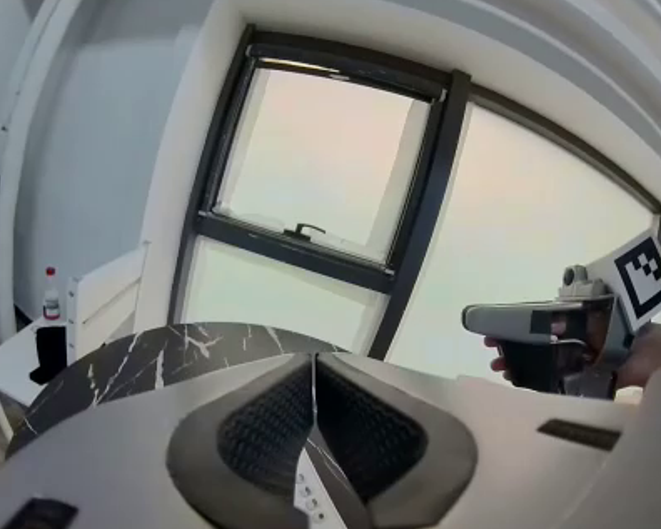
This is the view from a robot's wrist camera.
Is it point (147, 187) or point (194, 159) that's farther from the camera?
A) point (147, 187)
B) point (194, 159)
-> B)
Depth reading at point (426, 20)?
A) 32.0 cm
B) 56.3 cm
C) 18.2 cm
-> B)
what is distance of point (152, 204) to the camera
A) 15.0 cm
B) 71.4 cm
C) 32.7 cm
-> B)
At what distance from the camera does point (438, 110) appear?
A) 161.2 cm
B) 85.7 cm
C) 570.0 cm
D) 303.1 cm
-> B)
